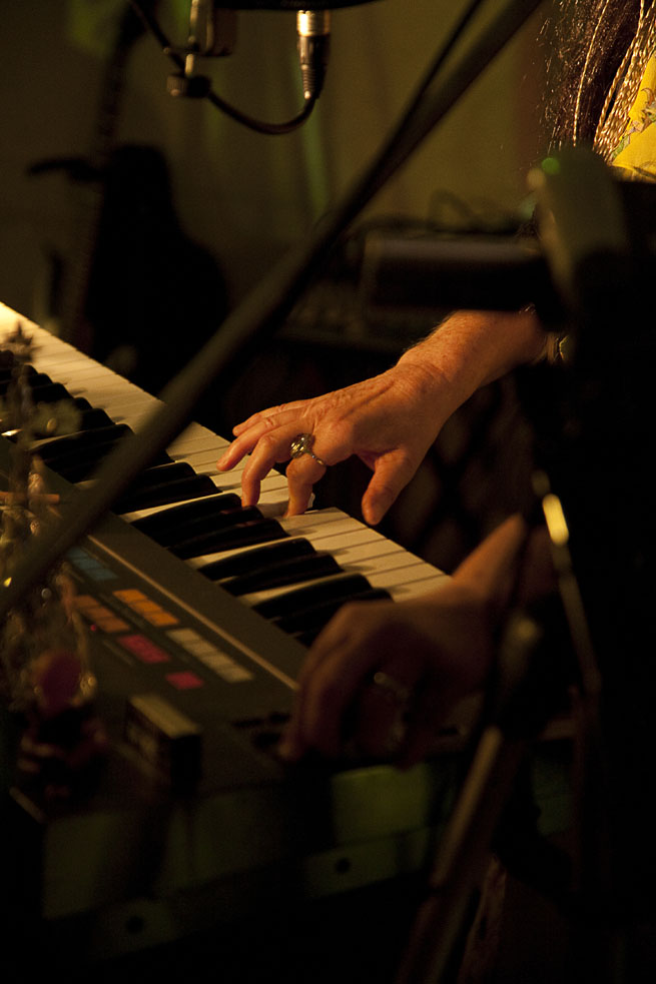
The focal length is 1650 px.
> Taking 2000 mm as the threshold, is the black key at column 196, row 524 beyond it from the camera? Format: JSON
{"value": false}
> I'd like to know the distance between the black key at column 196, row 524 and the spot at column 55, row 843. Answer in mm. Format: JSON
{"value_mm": 357}
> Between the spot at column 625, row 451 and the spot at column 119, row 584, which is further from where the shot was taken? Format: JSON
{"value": "spot at column 119, row 584"}
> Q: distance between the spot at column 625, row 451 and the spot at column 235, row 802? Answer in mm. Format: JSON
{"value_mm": 242}
